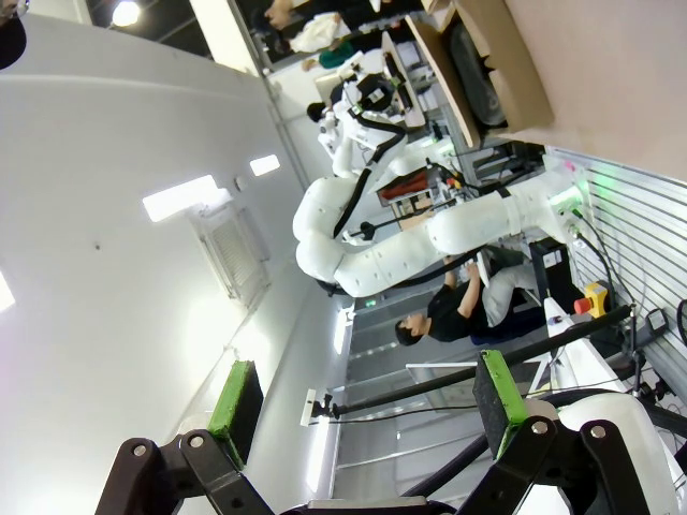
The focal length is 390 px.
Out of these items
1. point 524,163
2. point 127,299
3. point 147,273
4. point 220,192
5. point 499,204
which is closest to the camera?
point 499,204

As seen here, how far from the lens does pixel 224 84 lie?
392.0 cm

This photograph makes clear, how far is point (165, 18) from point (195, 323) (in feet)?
13.785

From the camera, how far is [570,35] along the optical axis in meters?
0.375

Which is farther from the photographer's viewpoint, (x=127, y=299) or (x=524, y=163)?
(x=524, y=163)

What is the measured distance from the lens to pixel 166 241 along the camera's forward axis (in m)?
2.315

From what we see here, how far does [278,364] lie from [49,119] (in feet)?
8.111

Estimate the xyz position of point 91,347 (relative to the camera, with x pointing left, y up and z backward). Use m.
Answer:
(1.155, -0.372, -1.519)

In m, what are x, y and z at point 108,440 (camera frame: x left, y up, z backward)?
(1.044, -0.777, -1.408)

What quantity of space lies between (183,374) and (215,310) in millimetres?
624

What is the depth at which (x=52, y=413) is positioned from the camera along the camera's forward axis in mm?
1185

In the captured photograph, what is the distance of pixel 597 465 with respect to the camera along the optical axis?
0.275 feet

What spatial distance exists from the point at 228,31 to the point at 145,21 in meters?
1.130

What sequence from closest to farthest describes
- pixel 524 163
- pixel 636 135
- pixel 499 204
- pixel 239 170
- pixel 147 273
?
pixel 636 135
pixel 499 204
pixel 147 273
pixel 524 163
pixel 239 170

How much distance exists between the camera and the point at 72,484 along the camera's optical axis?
112.7 cm

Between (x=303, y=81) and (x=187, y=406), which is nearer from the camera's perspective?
(x=187, y=406)

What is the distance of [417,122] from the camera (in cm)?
246.1

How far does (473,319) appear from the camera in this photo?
2.827 metres

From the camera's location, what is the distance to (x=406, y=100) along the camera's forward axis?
2.436m

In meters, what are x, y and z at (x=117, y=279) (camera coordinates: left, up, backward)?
(1.178, -0.069, -1.816)

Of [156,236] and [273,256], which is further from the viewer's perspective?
[273,256]

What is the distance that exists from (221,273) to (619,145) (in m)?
2.713

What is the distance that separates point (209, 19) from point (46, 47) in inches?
134.62
